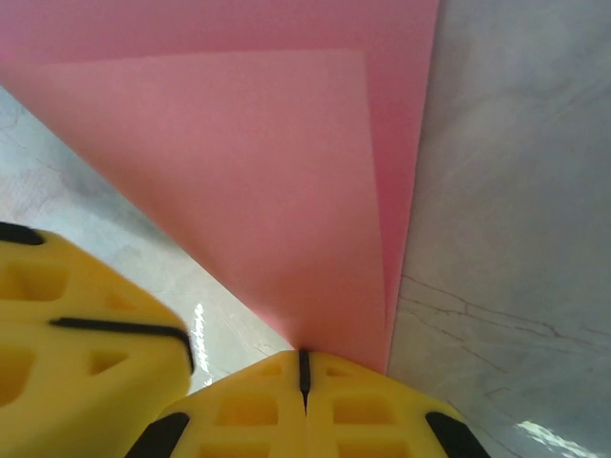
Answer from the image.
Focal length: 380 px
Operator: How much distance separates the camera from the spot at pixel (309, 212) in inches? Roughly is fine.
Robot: 3 inches
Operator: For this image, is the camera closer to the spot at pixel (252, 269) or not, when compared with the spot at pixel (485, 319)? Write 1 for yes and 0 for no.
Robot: 0
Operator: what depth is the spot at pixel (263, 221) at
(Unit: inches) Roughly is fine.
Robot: 3 inches
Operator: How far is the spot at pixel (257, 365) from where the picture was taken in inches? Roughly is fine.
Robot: 3 inches
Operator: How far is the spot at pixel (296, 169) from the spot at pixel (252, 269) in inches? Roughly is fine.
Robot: 1 inch
